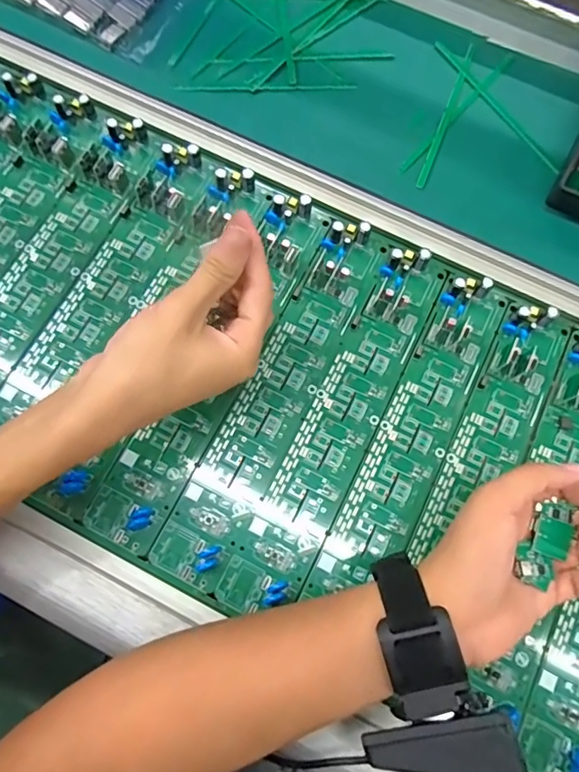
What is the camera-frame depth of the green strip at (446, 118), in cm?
41.9
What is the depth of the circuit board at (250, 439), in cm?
36.2
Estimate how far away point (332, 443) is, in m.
0.351
